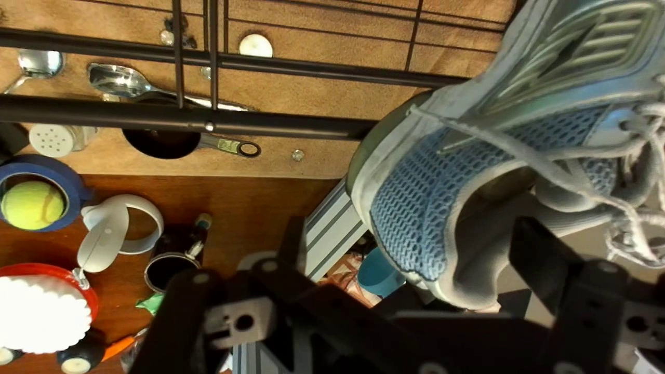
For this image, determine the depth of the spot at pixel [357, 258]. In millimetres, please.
The distance between the lens and the spot at pixel [357, 258] is 686 millimetres.
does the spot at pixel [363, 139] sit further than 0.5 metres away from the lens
no
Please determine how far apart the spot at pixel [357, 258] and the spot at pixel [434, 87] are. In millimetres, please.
The Euclidean distance from the spot at pixel [357, 258] to the spot at pixel [434, 87] measures 369 millimetres.
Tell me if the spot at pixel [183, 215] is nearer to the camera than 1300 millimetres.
yes
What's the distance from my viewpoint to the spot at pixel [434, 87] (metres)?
From the viewpoint of this photo, the spot at pixel [434, 87] is 0.411 metres away.
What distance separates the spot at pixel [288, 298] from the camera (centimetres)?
Measured from the camera, the spot at pixel [288, 298] is 9.7 centimetres away.
